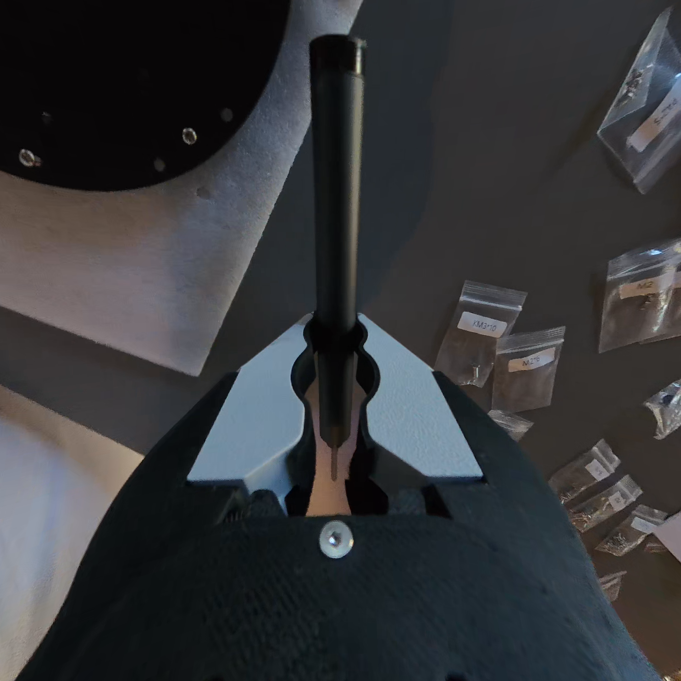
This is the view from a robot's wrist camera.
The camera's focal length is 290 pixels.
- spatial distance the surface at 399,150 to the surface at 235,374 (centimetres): 11.8
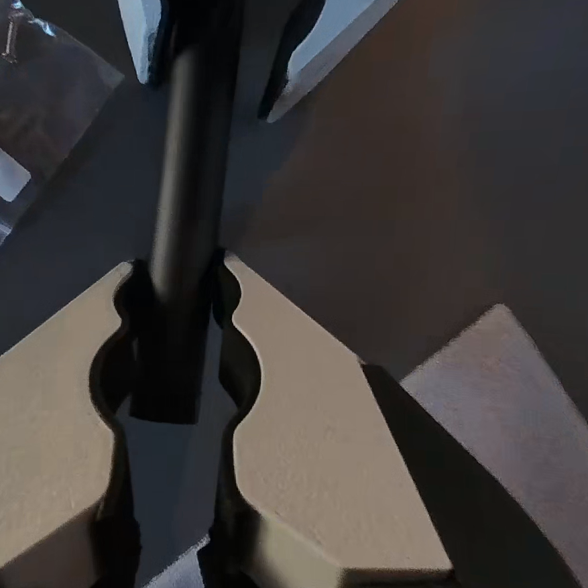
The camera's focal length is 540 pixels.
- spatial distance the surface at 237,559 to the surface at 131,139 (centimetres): 11.4
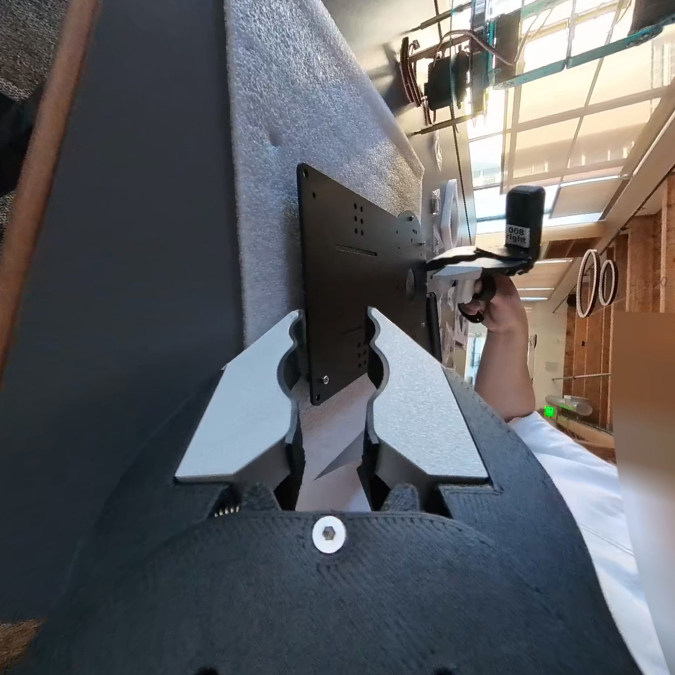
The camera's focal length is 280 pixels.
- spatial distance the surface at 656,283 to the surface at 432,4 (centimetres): 680.5
